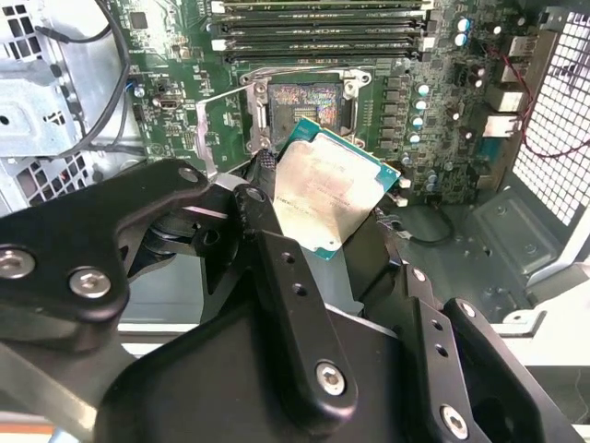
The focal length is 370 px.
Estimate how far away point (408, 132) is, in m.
0.31
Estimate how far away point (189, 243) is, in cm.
10.4
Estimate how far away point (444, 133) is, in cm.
30.8
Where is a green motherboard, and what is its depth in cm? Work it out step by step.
Pixel: (400, 77)
Opposite edges: (134, 101), (505, 101)
Size in pixels = 505 - 134 = 371 px
True size ≈ 28.9 cm
Depth = focal length × true size / size in pixels = 370 × 28.9 / 371 = 28.8 cm
